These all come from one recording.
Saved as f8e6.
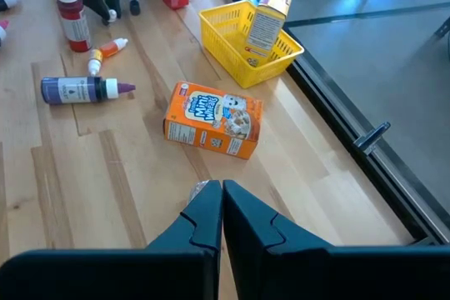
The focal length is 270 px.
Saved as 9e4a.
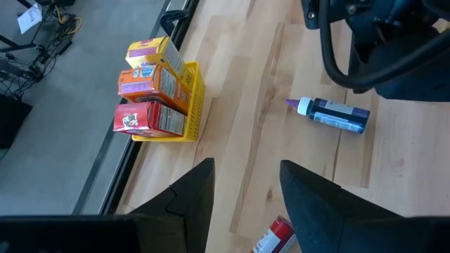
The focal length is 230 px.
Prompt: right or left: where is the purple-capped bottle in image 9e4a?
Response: Right

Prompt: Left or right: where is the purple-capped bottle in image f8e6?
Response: Left

